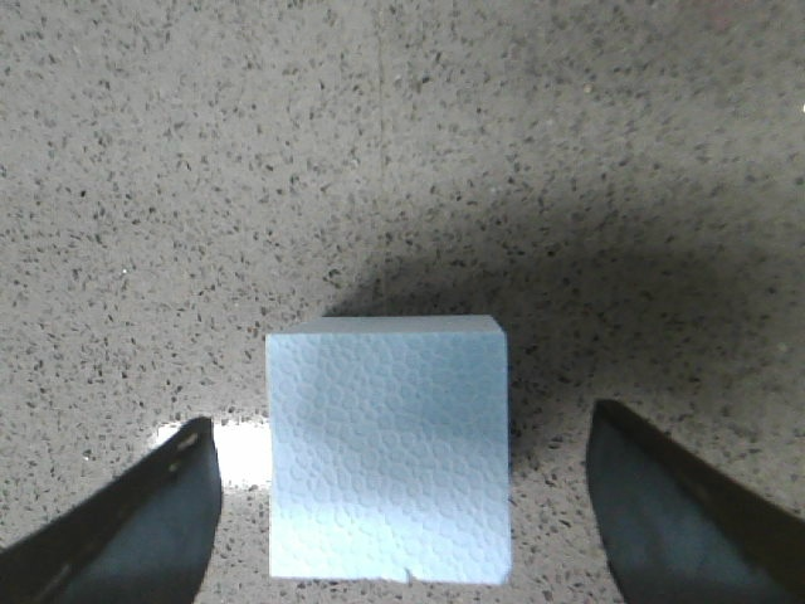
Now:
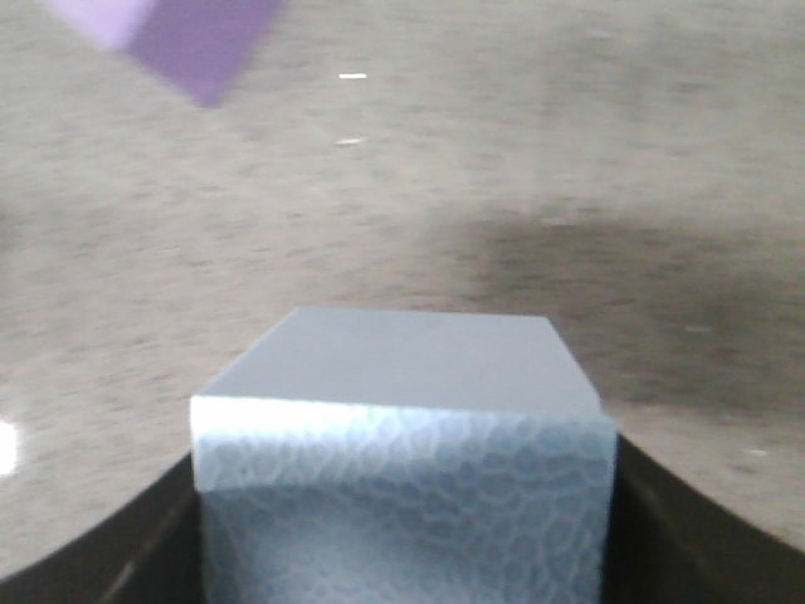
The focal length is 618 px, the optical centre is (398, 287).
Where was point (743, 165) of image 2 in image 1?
[343, 82]
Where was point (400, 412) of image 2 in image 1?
moved
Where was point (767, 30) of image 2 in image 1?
out of view
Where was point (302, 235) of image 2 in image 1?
out of view
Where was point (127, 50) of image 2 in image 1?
out of view
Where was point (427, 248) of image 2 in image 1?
[42, 187]
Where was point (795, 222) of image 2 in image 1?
[393, 137]
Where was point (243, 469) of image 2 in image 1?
moved
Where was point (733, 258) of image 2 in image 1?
[338, 178]
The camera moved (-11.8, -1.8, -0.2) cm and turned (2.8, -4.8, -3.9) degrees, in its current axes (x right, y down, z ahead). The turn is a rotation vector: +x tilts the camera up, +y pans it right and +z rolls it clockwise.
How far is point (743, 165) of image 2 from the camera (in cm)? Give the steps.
Same point in image 1: (343, 82)
Lens distortion: small
Without the rotation = (343, 82) rotated by (-2.8, 4.8, 3.9) degrees = (408, 114)
Shift in x = 408 − 743 = -335 px
Pixels from centre = 408 − 398 = 10 px
Depth = (focal length × move right − pixels from centre × move ahead) / shift = (618 × (-11.8) − 10 × (-0.2)) / (-335) = (-7292.4 − (-2)) / (-335) = -7290.4 / (-335) = 21.8 cm
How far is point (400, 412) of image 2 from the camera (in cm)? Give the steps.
Same point in image 1: it moved, so can't triangulate
Depth by eye ≈ 8.6 cm
